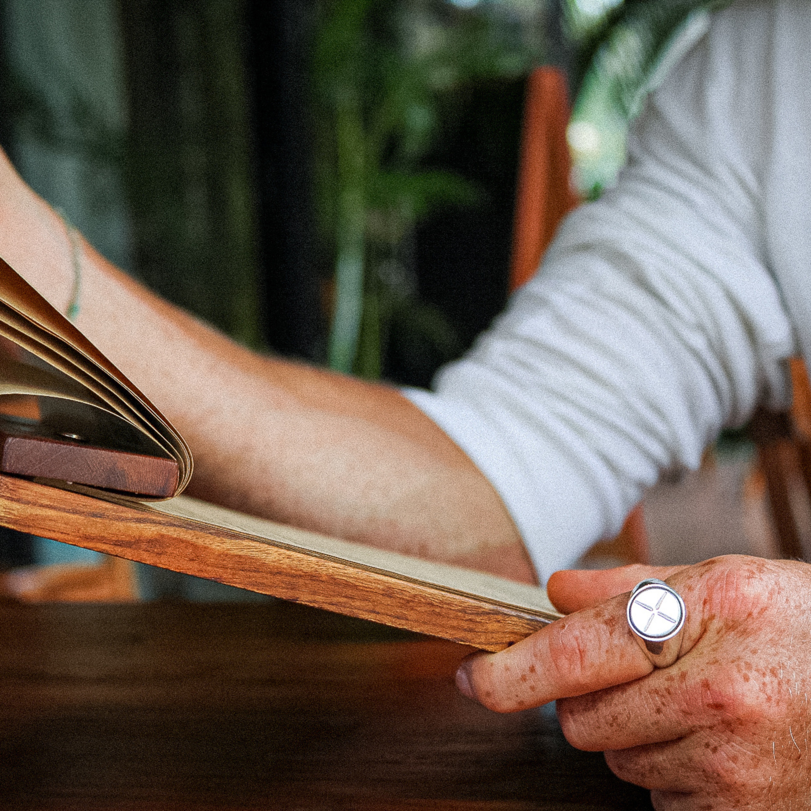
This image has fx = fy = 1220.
The distance from the camera to the silver ring seen at 657,620 is 39.4 centimetres.
In the real scene, the silver ring seen at 657,620 and point 252,382 are separated by 27.8 centimetres, point to point.
The 3D distance between the thin bracelet seen at 76,266 and point 704,96 comes to 43.4 centimetres.
Taking the thin bracelet seen at 76,266 as the reference, point 723,377 is farther away by 19.7 centimetres.
Checking point 252,382 against point 602,287, the farther from the camera turns out to be point 602,287.
Measured from the camera, point 704,96 is 77.7 centimetres away.
